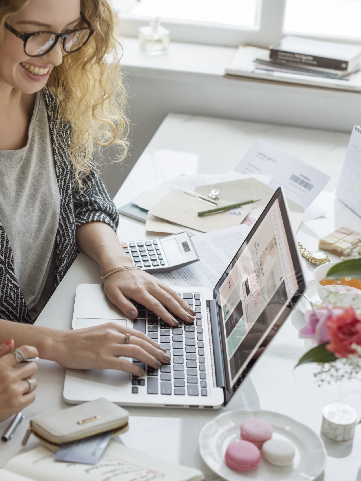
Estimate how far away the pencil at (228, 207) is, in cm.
150.3
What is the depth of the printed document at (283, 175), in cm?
158.5
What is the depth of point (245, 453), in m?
0.799
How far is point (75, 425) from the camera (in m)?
0.835
